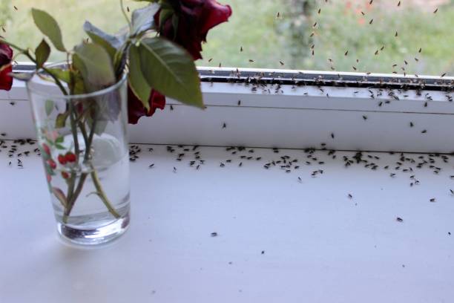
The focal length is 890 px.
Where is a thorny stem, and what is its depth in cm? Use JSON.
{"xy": [93, 177], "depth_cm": 65.9}
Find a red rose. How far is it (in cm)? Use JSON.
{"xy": [139, 108], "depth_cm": 66.8}
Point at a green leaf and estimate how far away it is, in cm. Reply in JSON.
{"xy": [170, 70], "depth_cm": 58.6}
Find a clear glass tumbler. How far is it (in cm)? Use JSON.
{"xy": [84, 158], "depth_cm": 64.9}
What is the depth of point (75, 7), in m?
0.790
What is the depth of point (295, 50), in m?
0.828
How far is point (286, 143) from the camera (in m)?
0.838
